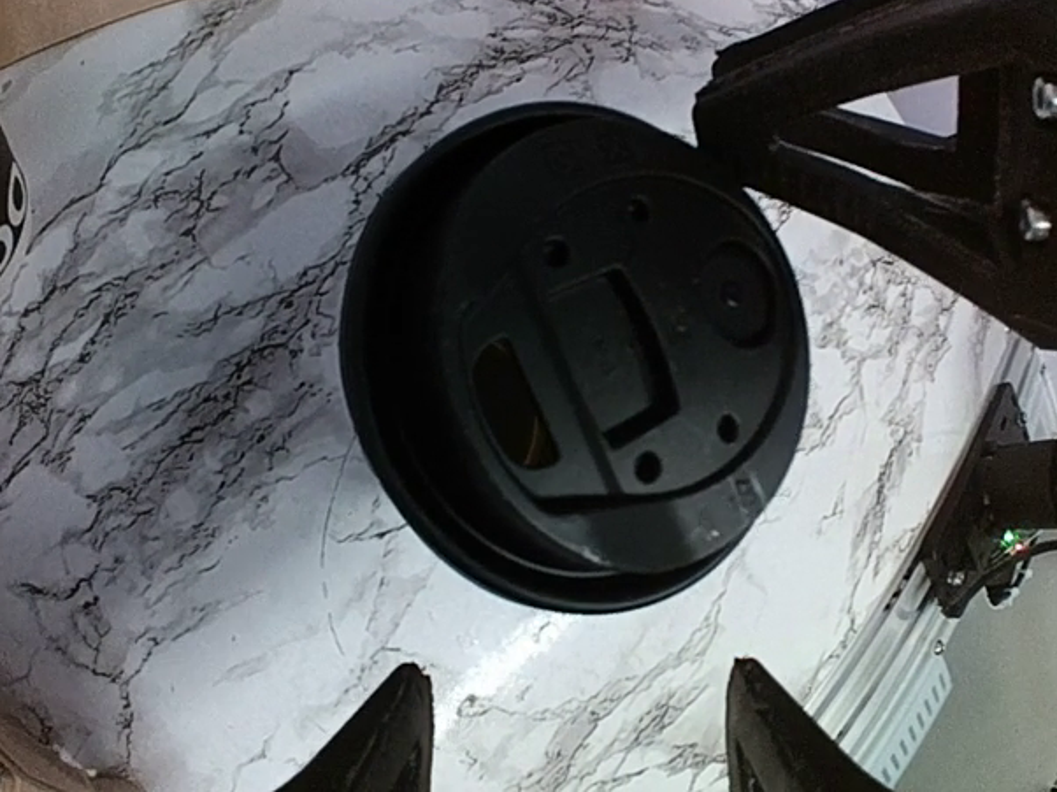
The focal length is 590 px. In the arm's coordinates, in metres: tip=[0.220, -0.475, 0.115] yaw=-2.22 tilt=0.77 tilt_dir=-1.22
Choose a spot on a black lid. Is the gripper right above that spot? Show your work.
Black lid: pixel (575, 336)
Spot straight below the gripper: (433, 599)
Gap right in the image ≈ -0.010 m (measured parallel to the ground, though from here the point appears right of the landing spot)
Gap up in the image ≈ 0.056 m
Image right, in the arm's axes = (cos(yaw), sin(yaw)) = (cos(-2.22), sin(-2.22)) = (-0.605, -0.797)
Image up, in the arm's axes = (-sin(yaw), cos(yaw)) = (0.797, -0.605)
Move = gap right × image right + gap up × image up = -0.010 × (-0.605, -0.797) + 0.056 × (0.797, -0.605) = (0.051, -0.026) m
Target = tip + move = (0.220, -0.475) + (0.051, -0.026) = (0.271, -0.501) m
Distance to move = √(0.051² + (-0.026)²) = 0.057 m
Lined up (within 0.02 m)? 0.057 ≥ 0.02, so no
